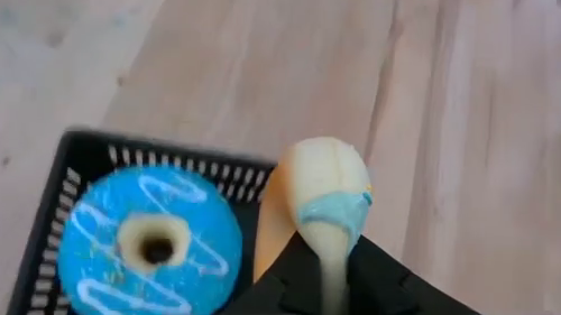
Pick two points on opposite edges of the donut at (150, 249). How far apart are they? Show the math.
Actual span ≈ 8.4 cm
Opposite edges: (62, 242), (241, 242)
Span in pixels = 241 − 62 = 179 px
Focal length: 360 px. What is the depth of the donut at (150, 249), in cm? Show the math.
Depth = focal length × actual span / span in pixels = 360 × 8.4 / 179 = 16.9 cm
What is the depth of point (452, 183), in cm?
31.8
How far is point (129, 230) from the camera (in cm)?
17.3
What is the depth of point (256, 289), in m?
0.068
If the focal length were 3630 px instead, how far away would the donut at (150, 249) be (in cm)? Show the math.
Depth = focal length × actual span / span in pixels = 3630 × 8.4 / 179 = 170.3 cm
